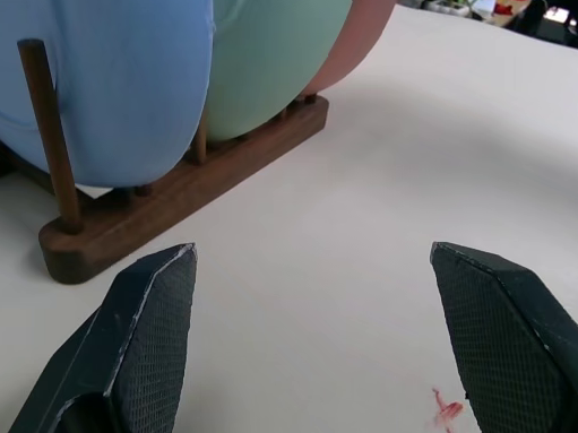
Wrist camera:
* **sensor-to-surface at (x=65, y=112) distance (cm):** 14.3
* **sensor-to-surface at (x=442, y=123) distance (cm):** 36.0
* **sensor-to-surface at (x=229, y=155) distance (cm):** 24.2
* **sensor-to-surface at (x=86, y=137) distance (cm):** 14.9
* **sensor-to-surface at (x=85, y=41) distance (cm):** 12.2
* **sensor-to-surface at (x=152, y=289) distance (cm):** 7.4
